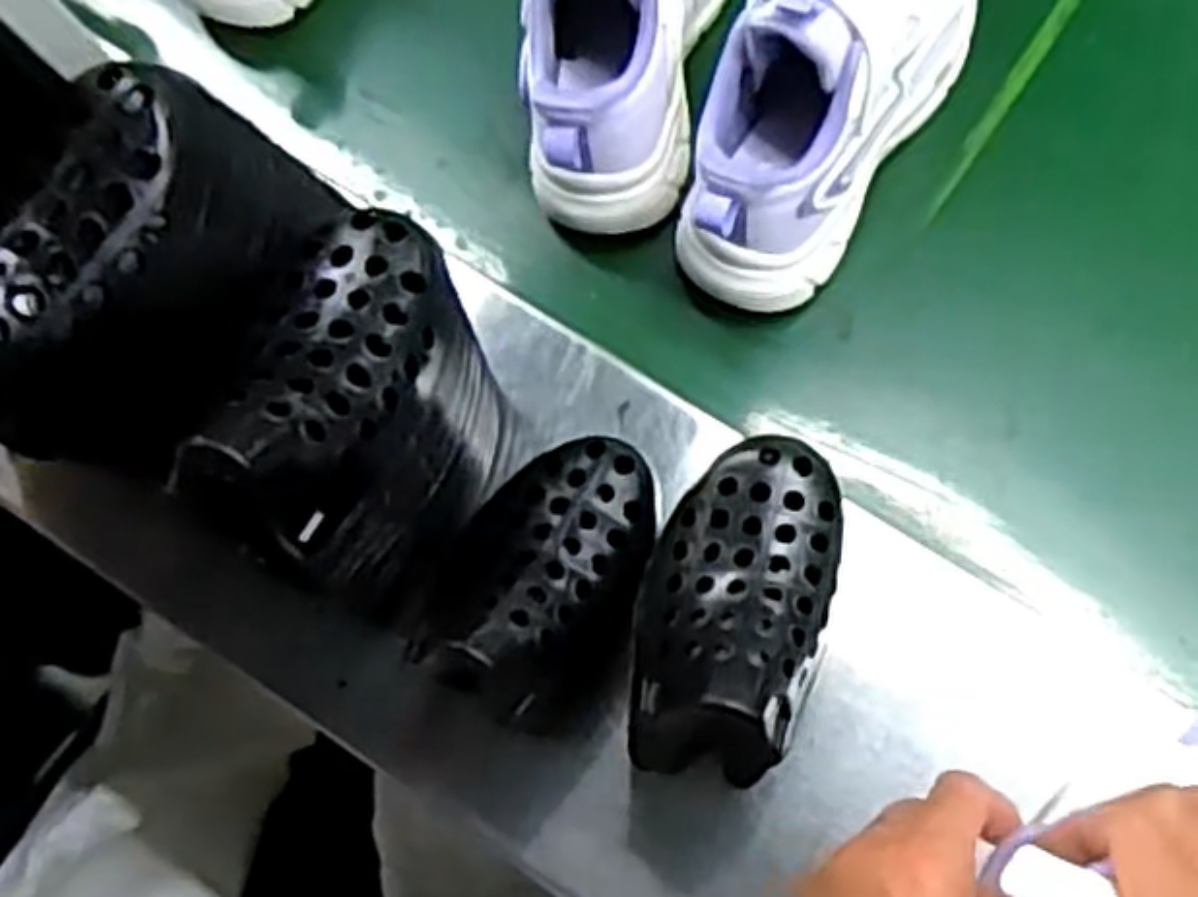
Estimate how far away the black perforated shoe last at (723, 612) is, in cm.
47.6
